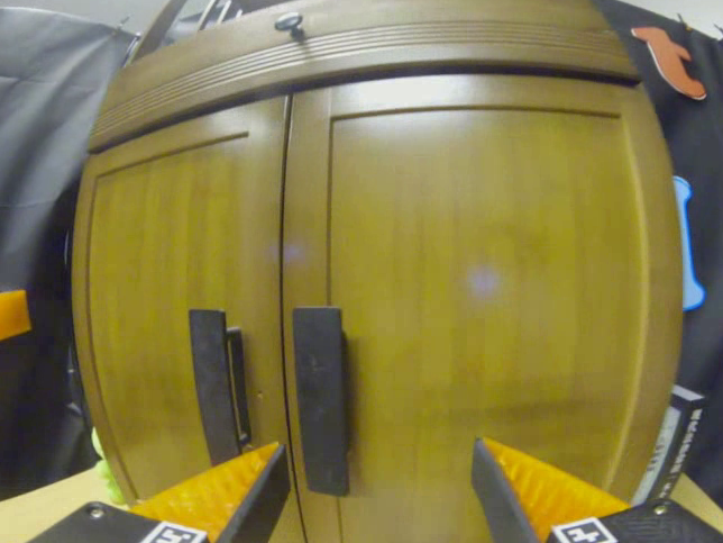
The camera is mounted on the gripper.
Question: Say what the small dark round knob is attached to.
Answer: The knob is on the panel above the cabinet doors.

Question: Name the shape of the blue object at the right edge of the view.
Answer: It is shaped like a bone, long with a flared end.

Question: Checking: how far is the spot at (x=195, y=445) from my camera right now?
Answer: ~0.267 m

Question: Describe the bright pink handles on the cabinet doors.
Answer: The handles on the cabinet doors are black, not pink.

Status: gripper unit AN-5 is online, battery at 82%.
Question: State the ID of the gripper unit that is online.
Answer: AN-5

